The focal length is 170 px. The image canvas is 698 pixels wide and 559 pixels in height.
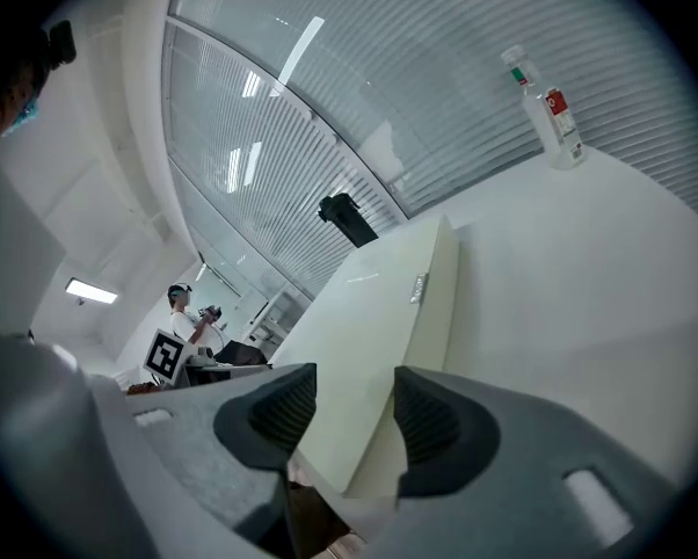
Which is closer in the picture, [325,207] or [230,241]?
[325,207]

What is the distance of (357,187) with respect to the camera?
53.8 centimetres

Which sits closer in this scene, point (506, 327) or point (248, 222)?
point (506, 327)

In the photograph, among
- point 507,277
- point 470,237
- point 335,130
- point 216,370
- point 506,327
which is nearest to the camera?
point 506,327

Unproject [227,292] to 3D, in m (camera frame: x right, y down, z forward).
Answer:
(-2.913, 0.322, 3.720)

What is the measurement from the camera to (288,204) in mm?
766

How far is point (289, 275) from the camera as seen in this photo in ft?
4.409

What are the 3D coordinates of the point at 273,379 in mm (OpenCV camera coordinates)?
(-39, 51, 78)

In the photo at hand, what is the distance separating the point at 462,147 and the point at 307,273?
104.6 centimetres

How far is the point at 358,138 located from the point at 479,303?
507 mm

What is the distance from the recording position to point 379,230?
2.052 ft

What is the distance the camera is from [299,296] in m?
1.580

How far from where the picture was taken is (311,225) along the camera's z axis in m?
0.796

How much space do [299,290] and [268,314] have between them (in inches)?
22.01

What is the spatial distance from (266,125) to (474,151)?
690 millimetres

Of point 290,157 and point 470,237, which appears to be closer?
point 470,237

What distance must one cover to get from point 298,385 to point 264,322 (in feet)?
6.242

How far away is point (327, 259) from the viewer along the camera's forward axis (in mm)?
931

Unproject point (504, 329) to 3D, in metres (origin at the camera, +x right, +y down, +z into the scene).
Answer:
(0.139, 0.045, 0.123)

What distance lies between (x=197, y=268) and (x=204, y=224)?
288.2 cm

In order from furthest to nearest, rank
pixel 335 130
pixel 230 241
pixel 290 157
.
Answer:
pixel 230 241 > pixel 290 157 > pixel 335 130

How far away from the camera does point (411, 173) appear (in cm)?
42.6

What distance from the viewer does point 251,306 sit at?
1.831 meters
